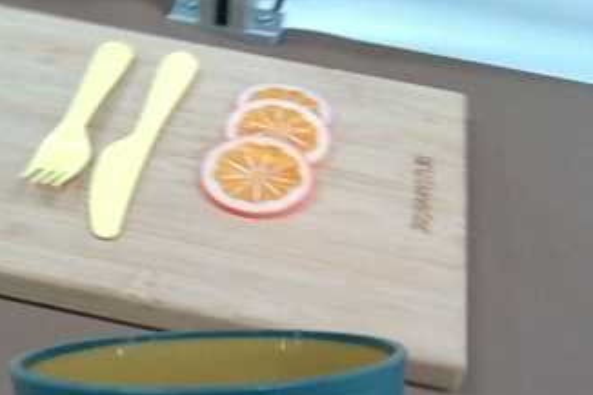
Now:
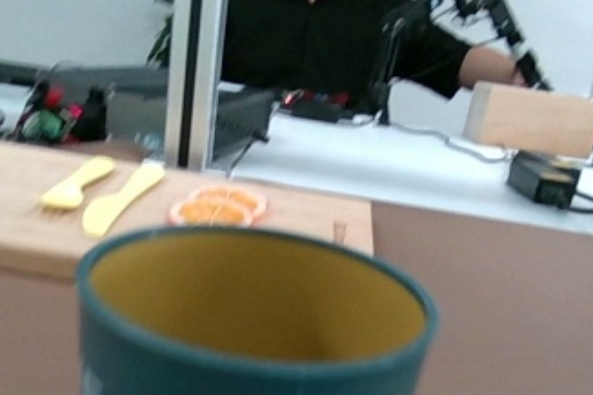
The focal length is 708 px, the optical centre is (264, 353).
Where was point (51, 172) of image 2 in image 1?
[52, 70]
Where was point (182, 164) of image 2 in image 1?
[221, 20]
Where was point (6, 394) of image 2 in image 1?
out of view
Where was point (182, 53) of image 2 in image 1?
out of view
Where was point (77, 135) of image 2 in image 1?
out of view
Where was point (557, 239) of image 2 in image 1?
out of view
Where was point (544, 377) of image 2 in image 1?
out of view
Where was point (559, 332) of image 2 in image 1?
out of view
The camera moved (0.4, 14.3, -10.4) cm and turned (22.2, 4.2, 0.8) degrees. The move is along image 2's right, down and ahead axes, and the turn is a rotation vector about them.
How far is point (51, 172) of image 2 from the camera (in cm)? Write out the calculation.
In image 1: (52, 70)
Lens distortion: small
Corrected for the turn = (52, 70) rotated by (-22.2, -4.2, -0.8) degrees = (9, 358)
Parallax in y = 358 - 172 = 186 px
Pixels from centre = 358 - 353 = 5 px
Depth = (focal length · move down - pixels from centre · move ahead) / parallax = (708 · 14.3 - 5 · (-10.4)) / 186 = (10124.4 - (-52)) / 186 = 10176.4 / 186 = 54.7 cm
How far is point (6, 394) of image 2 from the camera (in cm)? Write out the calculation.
In image 1: out of view, so can't triangulate
Depth ≈ 28.0 cm
